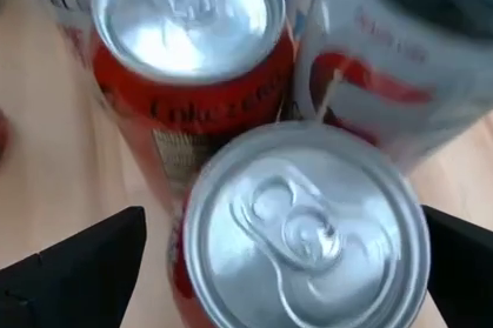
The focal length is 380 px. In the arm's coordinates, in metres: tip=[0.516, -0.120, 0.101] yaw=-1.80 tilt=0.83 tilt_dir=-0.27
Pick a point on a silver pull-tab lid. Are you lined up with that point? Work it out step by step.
Silver pull-tab lid: pixel (306, 239)
Where the gripper would land if lowered vertically: (282, 220)
Gap right in the picture: about 0.002 m
Gap up in the picture: about -0.012 m
Picture right, in the arm's axes = (cos(yaw), sin(yaw)) = (cos(-1.80), sin(-1.80)) = (-0.227, -0.974)
Picture up, in the arm's axes = (-sin(yaw), cos(yaw)) = (0.974, -0.227)
Move = gap right * picture right + gap up * picture up = 0.002 * (-0.227, -0.974) + (-0.012) * (0.974, -0.227) = (-0.012, 0.001) m
Target = tip + move = (0.516, -0.120) + (-0.012, 0.001) = (0.504, -0.119) m
Length of the move = sqrt((-0.012)^2 + 0.001^2) = 0.012 m
Lined up (within 0.02 m)? 0.012 < 0.02, so yes
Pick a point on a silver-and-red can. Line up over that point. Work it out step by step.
Silver-and-red can: pixel (425, 46)
Where the gripper would land if lowered vertically: (282, 220)
Gap right in the picture: about 0.023 m
Gap up in the picture: about 0.020 m
Picture right, in the arm's axes = (cos(yaw), sin(yaw)) = (cos(-1.80), sin(-1.80)) = (-0.227, -0.974)
Picture up, in the arm's axes = (-sin(yaw), cos(yaw)) = (0.974, -0.227)
Move = gap right * picture right + gap up * picture up = 0.023 * (-0.227, -0.974) + 0.020 * (0.974, -0.227) = (0.014, -0.027) m
Target = tip + move = (0.516, -0.120) + (0.014, -0.027) = (0.530, -0.147) m
Length of the move = sqrt(0.014^2 + (-0.027)^2) = 0.030 m
Lined up before the move (within 0.02 m)? 0.030 >= 0.02, so no
